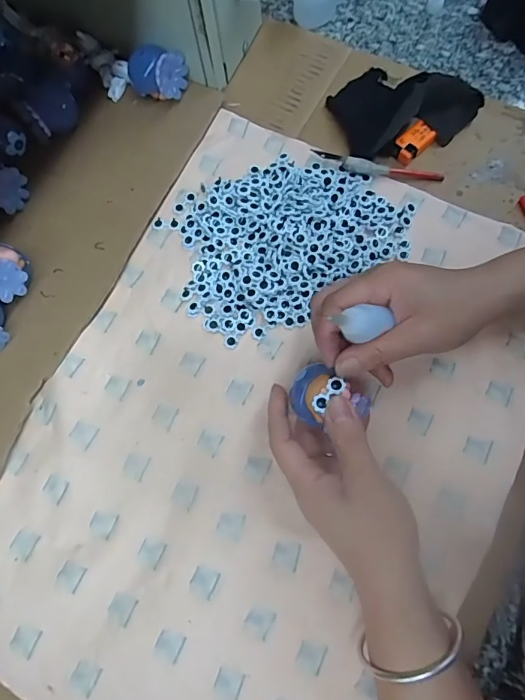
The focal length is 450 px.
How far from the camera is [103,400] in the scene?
0.36 metres

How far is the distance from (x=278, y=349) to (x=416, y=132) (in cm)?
23.7

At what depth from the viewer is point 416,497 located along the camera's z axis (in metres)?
0.33

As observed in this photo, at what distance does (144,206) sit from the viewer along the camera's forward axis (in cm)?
39.3

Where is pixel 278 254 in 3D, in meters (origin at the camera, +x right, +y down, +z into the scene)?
(0.014, -0.081, 0.375)

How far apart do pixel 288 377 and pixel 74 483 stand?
18.3cm

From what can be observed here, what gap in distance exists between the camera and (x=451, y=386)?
13.74 inches

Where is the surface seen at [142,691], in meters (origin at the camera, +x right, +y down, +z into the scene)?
(-0.080, 0.228, 0.297)

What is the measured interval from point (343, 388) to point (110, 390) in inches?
7.49

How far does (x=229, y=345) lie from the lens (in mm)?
366

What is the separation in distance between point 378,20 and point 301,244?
0.29m

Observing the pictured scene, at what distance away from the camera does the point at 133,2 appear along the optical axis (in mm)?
387

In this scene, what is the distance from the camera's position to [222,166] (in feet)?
1.37

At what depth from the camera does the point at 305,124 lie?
42.6 cm

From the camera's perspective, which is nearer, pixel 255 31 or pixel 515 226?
pixel 515 226

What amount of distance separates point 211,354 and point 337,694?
0.25m

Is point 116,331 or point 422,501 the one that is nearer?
point 422,501

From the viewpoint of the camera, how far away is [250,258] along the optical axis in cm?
38.3

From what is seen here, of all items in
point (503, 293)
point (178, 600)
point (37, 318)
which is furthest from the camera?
point (37, 318)

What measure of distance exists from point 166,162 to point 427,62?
0.919ft

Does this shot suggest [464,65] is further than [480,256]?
Yes

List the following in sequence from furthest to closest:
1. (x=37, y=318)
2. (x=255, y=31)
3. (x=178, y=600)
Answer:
1. (x=255, y=31)
2. (x=37, y=318)
3. (x=178, y=600)

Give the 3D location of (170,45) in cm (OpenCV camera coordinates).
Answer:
(-8.3, -27.5, 40.3)
